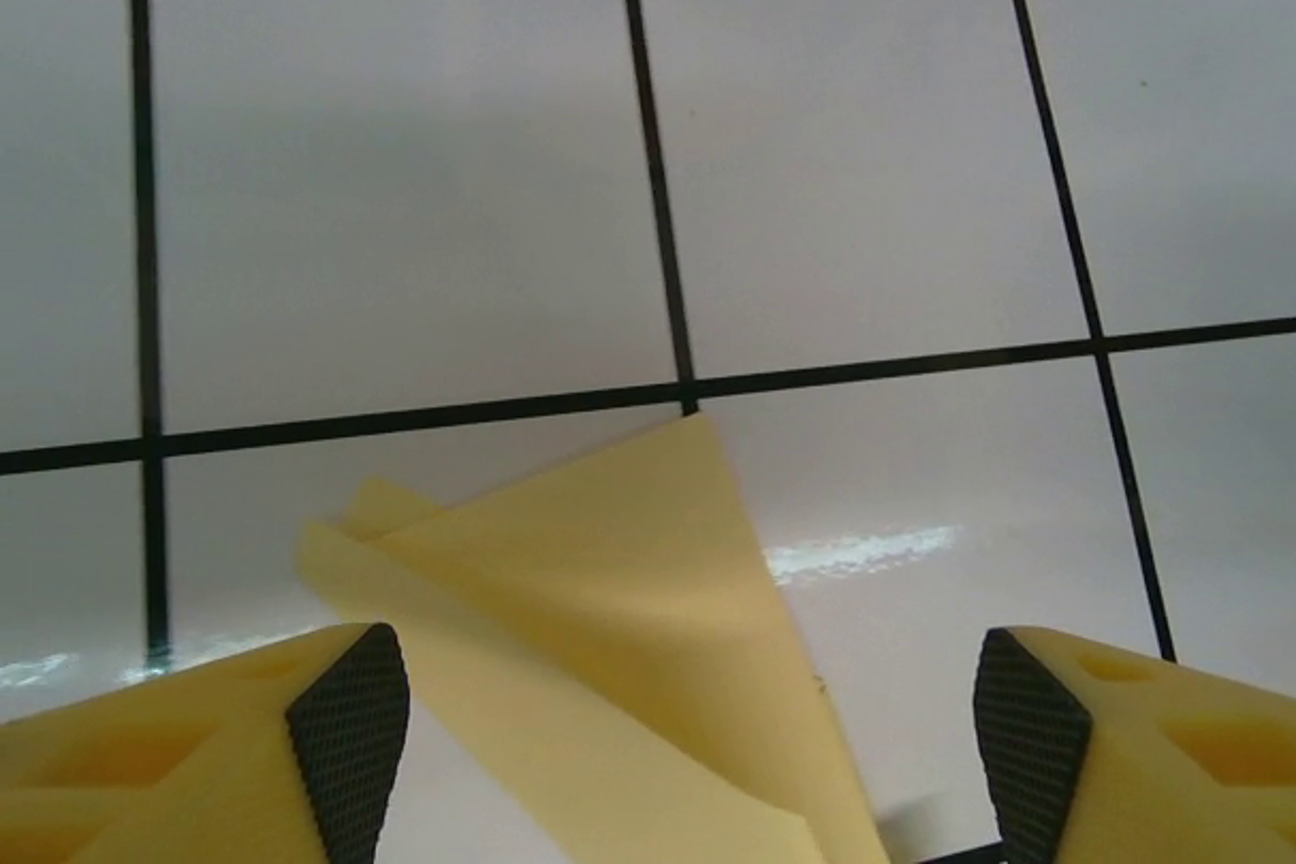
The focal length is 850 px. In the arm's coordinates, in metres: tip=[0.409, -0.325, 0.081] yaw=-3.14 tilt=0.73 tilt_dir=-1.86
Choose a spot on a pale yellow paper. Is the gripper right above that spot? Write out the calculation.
Pale yellow paper: pixel (590, 617)
Spot straight below the gripper: (597, 619)
Gap right in the picture ≈ -0.001 m
Gap up in the picture ≈ 0.000 m
Picture right, in the arm's axes = (cos(yaw), sin(yaw)) = (cos(-3.14), sin(-3.14)) = (-1.000, -0.002)
Picture up, in the arm's axes = (-sin(yaw), cos(yaw)) = (0.002, -1.000)
Move = gap right × picture right + gap up × picture up = -0.001 × (-1.000, -0.002) + 0.000 × (0.002, -1.000) = (0.001, 0.000) m
New position = tip + move = (0.409, -0.325) + (0.001, 0.000) = (0.410, -0.325) m
Distance to move = √(0.001² + 0.000²) = 0.001 m
Lined up (within 0.02 m)? 0.001 < 0.02, so yes
